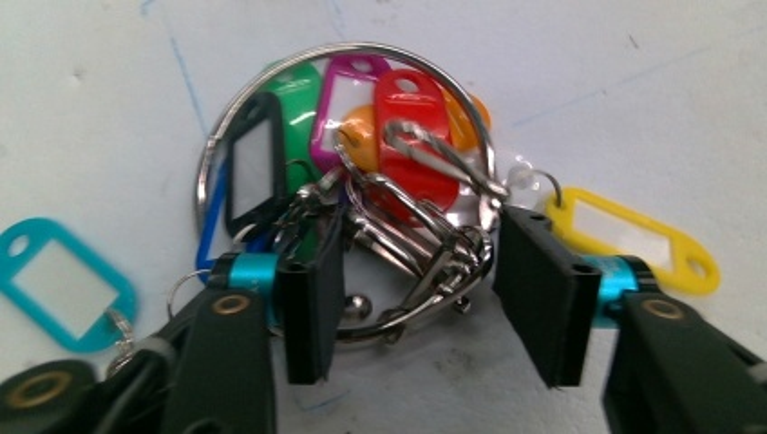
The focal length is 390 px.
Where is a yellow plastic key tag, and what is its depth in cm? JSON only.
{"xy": [599, 228], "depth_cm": 11.3}
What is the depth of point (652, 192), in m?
0.117
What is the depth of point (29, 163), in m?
0.121
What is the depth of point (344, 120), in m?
0.111
